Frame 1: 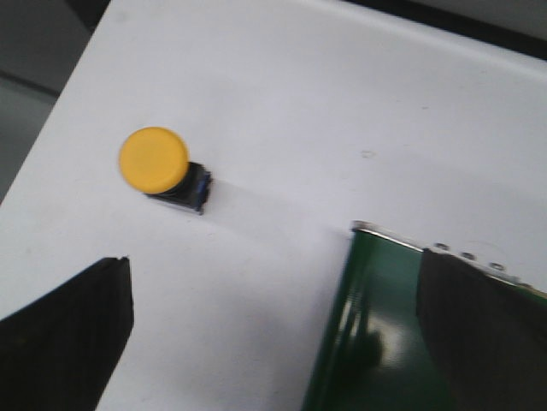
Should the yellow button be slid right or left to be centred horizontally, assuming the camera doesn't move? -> right
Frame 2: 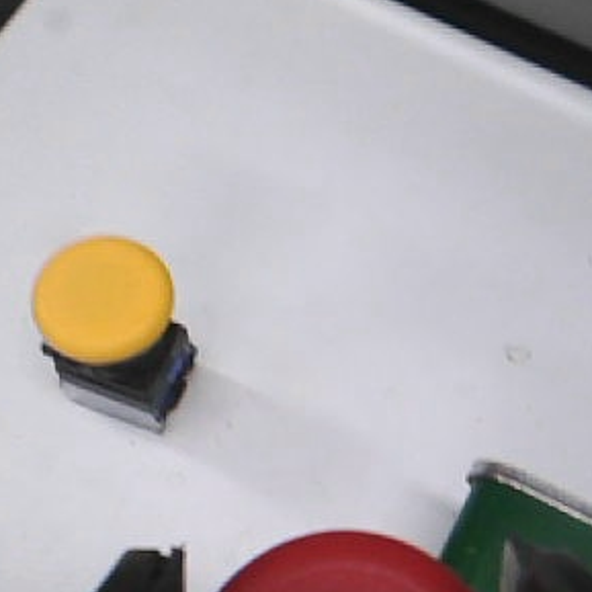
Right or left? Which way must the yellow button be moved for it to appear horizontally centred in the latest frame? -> right
